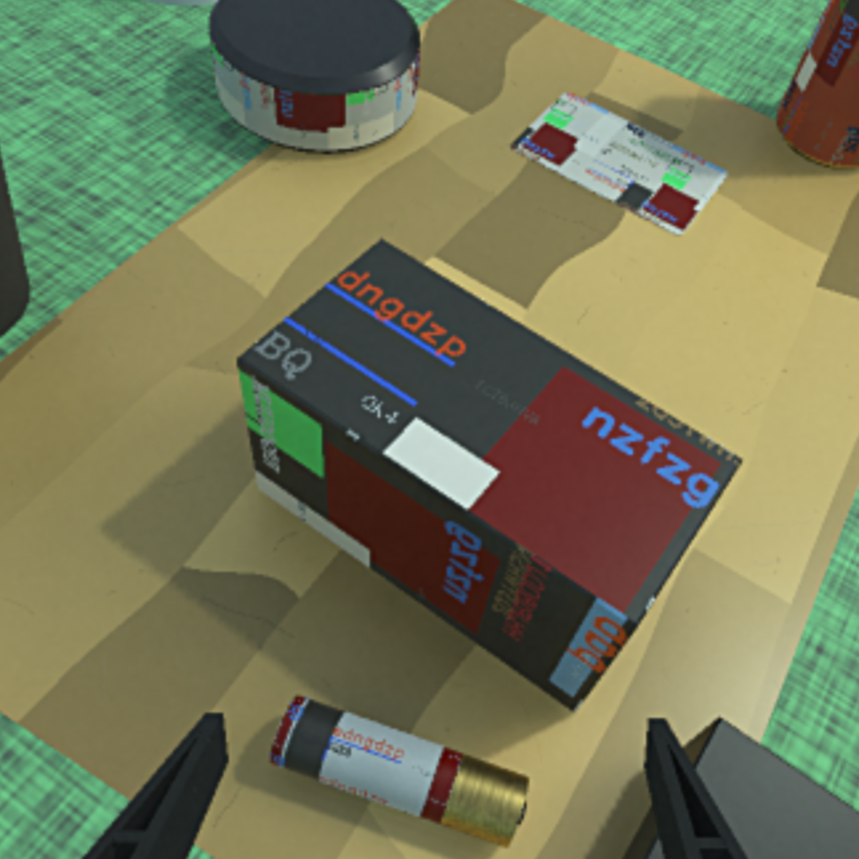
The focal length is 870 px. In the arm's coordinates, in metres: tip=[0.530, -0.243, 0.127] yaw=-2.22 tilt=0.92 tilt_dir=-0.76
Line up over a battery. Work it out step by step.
Battery: at (400, 769)
Going straight down, the gripper lands at: (407, 834)
Offset right in the picture ≈ -0.004 m
Offset up in the picture ≈ 0.012 m
Picture right, in the arm's axes = (cos(yaw), sin(yaw)) = (cos(-2.22), sin(-2.22)) = (-0.605, -0.797)
Picture up, in the arm's axes = (-sin(yaw), cos(yaw)) = (0.797, -0.605)
Move = offset right × picture right + offset up × picture up = -0.004 × (-0.605, -0.797) + 0.012 × (0.797, -0.605) = (0.012, -0.004) m
Target = tip + move = (0.530, -0.243) + (0.012, -0.004) = (0.542, -0.247) m
Distance to move = √(0.012² + (-0.004)²) = 0.013 m
Lined up to begin with (within 0.02 m)? 0.013 < 0.02, so yes
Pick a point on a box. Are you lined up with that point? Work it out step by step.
Box: at (477, 466)
Going straight down, the gripper lands at: (407, 834)
Offset right in the picture ≈ 0.008 m
Offset up in the picture ≈ 0.074 m
Picture right, in the arm's axes = (cos(yaw), sin(yaw)) = (cos(-2.22), sin(-2.22)) = (-0.605, -0.797)
Picture up, in the arm's axes = (-sin(yaw), cos(yaw)) = (0.797, -0.605)
Move = offset right × picture right + offset up × picture up = 0.008 × (-0.605, -0.797) + 0.074 × (0.797, -0.605) = (0.054, -0.051) m
Target = tip + move = (0.530, -0.243) + (0.054, -0.051) = (0.584, -0.294) m
Distance to move = √(0.054² + (-0.051)²) = 0.074 m
Lined up (within 0.02 m)? 0.074 ≥ 0.02, so no
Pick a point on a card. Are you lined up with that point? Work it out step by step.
Card: at (620, 163)
Going straight down, the gripper lands at: (407, 834)
Offset right in the picture ≈ 0.076 m
Offset up in the picture ≈ 0.281 m
Picture right, in the arm's axes = (cos(yaw), sin(yaw)) = (cos(-2.22), sin(-2.22)) = (-0.605, -0.797)
Picture up, in the arm's axes = (-sin(yaw), cos(yaw)) = (0.797, -0.605)
Move = offset right × picture right + offset up × picture up = 0.076 × (-0.605, -0.797) + 0.281 × (0.797, -0.605) = (0.178, -0.231) m
Target = tip + move = (0.530, -0.243) + (0.178, -0.231) = (0.708, -0.474) m
Distance to move = √(0.178² + (-0.231)²) = 0.292 m
Lined up (within 0.02 m)? 0.292 ≥ 0.02, so no
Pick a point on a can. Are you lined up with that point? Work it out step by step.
Can: at (315, 67)
Going straight down, the gripper lands at: (407, 834)
Offset right in the picture ≈ -0.055 m
Offset up in the picture ≈ 0.269 m
Picture right, in the arm's axes = (cos(yaw), sin(yaw)) = (cos(-2.22), sin(-2.22)) = (-0.605, -0.797)
Picture up, in the arm's axes = (-sin(yaw), cos(yaw)) = (0.797, -0.605)
Move = offset right × picture right + offset up × picture up = -0.055 × (-0.605, -0.797) + 0.269 × (0.797, -0.605) = (0.248, -0.119) m
Target = tip + move = (0.530, -0.243) + (0.248, -0.119) = (0.778, -0.362) m
Distance to move = √(0.248² + (-0.119)²) = 0.275 m
Lined up (within 0.02 m)? 0.275 ≥ 0.02, so no
